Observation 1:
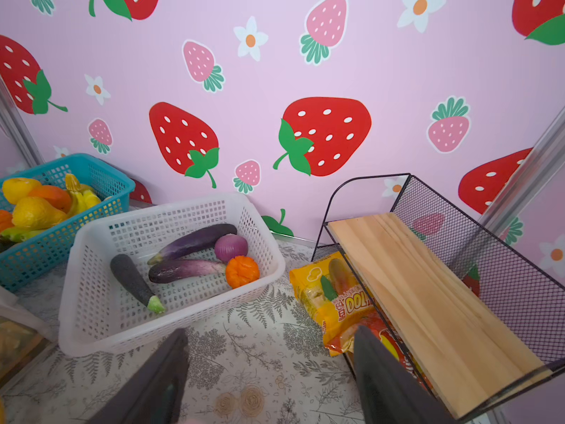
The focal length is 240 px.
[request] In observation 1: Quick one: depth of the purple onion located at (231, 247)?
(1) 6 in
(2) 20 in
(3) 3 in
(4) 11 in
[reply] 2
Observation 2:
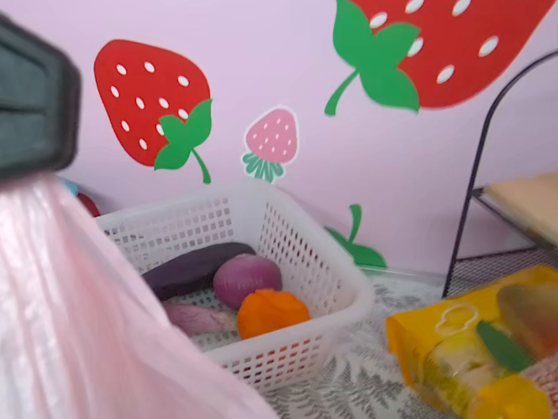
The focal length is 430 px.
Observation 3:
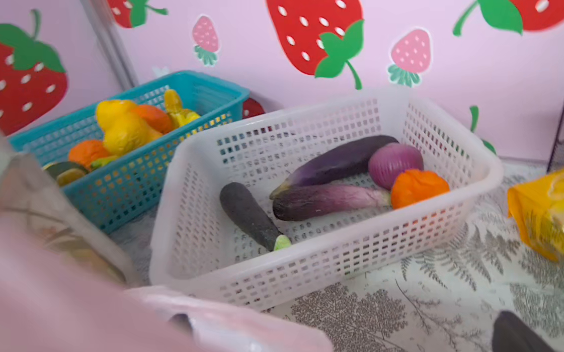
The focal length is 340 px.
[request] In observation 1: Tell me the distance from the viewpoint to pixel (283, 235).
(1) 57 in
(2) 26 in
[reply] 2
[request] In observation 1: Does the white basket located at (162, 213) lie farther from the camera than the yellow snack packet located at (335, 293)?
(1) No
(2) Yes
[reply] 2
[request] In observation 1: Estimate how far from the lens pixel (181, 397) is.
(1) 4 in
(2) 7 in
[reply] 1
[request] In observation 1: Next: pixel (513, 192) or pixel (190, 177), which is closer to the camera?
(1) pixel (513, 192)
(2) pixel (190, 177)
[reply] 1
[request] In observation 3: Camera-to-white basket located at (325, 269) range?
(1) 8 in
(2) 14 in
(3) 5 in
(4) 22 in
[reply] 2
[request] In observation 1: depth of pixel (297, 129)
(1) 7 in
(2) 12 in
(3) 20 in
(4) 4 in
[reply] 3
